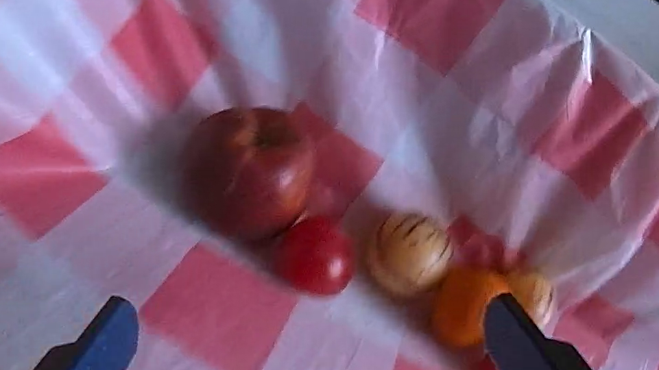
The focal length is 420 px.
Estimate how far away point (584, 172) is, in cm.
18.8
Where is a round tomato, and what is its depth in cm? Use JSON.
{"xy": [315, 258], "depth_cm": 18.7}
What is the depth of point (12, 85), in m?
0.154
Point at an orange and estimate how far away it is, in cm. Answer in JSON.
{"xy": [464, 295], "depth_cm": 19.6}
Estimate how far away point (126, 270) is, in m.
0.169
